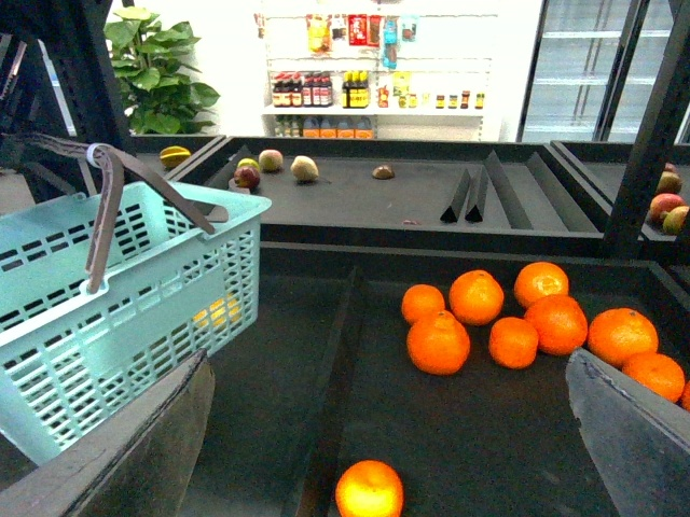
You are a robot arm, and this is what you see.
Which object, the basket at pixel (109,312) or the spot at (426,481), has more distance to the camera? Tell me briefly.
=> The spot at (426,481) is further away.
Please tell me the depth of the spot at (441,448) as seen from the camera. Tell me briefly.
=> The spot at (441,448) sits about 57 centimeters away.
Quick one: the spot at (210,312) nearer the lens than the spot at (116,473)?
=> no
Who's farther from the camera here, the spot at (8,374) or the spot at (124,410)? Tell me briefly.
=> The spot at (8,374) is the more distant one.
